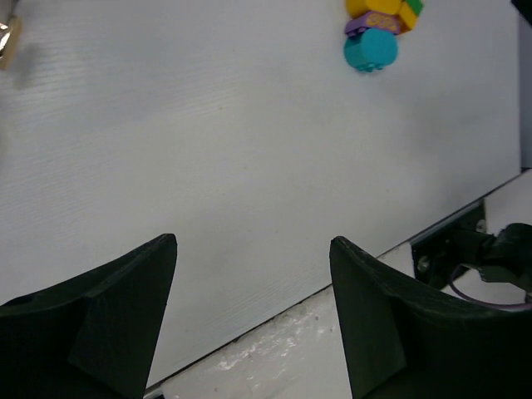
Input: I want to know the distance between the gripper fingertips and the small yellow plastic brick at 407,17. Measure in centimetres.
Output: 40.2 cm
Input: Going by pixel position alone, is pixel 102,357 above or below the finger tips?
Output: below
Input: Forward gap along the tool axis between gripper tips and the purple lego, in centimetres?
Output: 32.5 cm
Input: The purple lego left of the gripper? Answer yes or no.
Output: no
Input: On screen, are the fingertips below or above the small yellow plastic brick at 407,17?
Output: below
